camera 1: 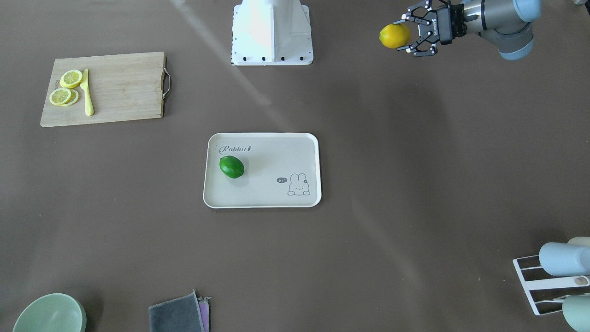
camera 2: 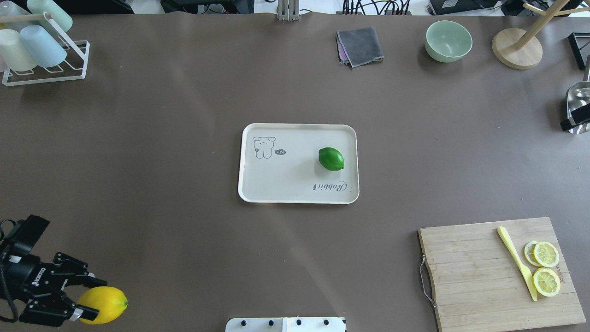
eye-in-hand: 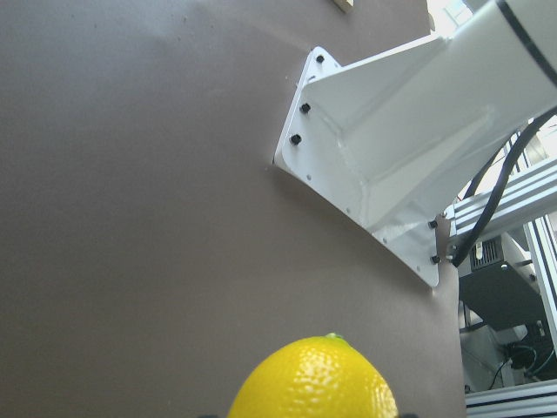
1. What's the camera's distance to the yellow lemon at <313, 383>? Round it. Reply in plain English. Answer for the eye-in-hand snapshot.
Looks like 0.13 m.
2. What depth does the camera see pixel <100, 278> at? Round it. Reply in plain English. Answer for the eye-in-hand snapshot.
Roughly 0.25 m.
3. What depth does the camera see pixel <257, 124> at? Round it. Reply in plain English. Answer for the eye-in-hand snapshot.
I'd say 0.41 m.
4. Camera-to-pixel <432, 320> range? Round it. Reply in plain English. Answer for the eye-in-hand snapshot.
Looks like 0.46 m.
